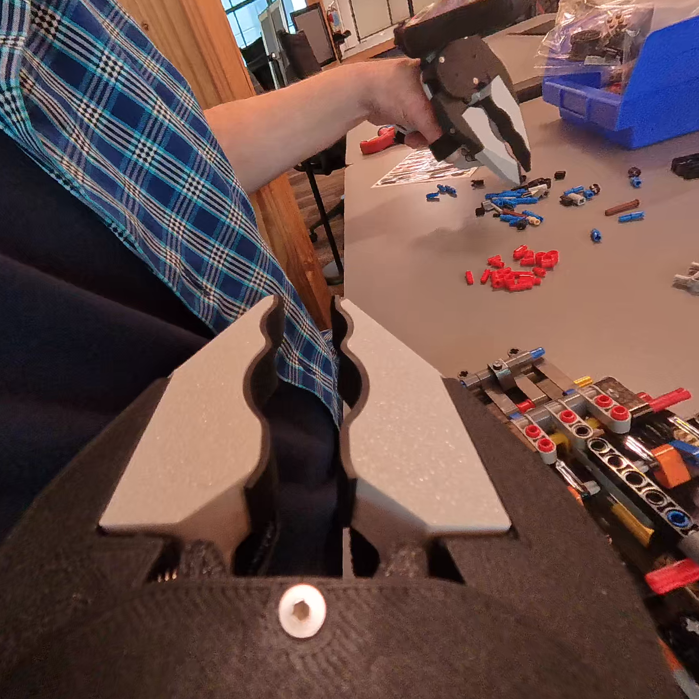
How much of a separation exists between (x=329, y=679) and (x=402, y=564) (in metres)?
0.018

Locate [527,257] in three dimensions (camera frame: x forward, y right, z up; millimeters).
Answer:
(335, 139, 75)

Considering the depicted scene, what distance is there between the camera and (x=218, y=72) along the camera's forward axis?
561 mm

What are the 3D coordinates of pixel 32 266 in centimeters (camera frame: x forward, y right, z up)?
(15.1, -13.4, 3.5)

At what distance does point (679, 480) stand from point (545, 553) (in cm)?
14.3

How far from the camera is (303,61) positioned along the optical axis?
0.983 meters

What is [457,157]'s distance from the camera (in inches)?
17.36

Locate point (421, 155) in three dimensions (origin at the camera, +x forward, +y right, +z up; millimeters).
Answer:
(640, 109, 312)

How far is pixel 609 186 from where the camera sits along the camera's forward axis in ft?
1.288

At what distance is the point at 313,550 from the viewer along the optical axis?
0.648 feet

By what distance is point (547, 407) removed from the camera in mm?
190

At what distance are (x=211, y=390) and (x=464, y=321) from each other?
0.811 ft

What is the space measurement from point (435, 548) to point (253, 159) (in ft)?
1.428

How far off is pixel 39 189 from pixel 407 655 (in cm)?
20.9

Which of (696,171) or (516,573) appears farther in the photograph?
(696,171)

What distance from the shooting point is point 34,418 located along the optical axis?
0.136 meters

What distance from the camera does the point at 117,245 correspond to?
18.3cm

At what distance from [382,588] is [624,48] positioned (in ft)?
1.962

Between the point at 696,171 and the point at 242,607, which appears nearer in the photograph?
the point at 242,607

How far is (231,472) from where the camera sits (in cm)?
7.0
